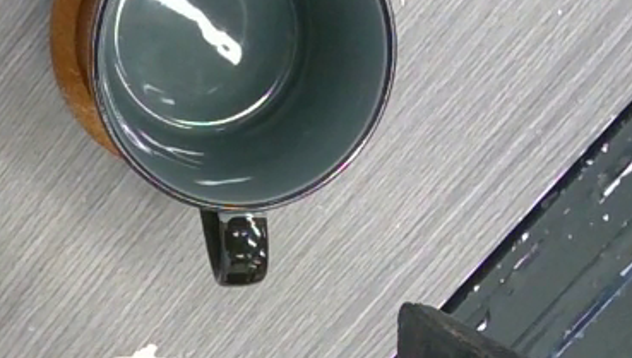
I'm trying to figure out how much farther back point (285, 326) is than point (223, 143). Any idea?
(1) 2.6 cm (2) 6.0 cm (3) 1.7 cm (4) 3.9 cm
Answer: 2
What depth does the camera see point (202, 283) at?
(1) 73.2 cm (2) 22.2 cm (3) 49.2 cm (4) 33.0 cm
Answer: 4
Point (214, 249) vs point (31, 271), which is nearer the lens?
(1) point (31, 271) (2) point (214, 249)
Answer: 2
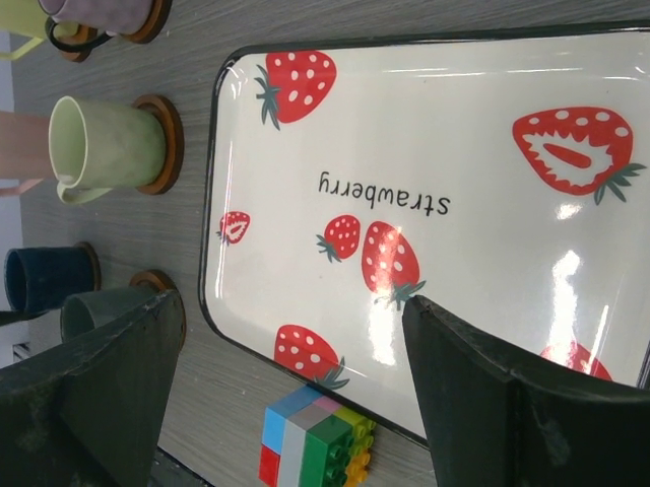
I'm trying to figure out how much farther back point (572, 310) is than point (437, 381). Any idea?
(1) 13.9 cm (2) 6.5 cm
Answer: 1
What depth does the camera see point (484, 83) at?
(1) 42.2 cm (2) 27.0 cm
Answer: 2
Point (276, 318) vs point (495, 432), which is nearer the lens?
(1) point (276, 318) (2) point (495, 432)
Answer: 2
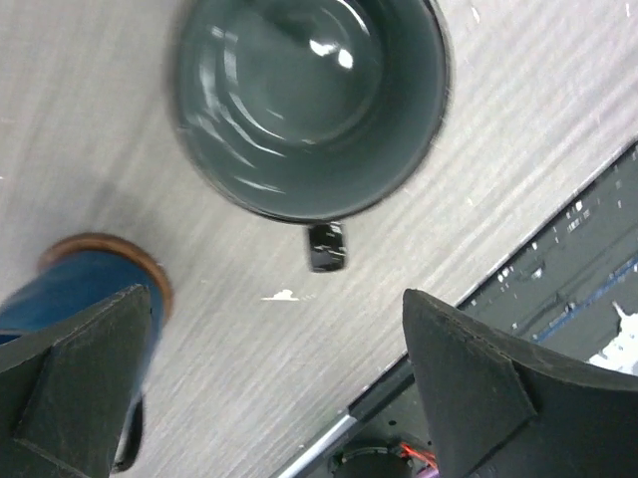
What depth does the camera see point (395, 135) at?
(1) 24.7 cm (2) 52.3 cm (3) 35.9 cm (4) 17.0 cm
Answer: 4
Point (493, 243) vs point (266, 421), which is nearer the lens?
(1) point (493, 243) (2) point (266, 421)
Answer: 1
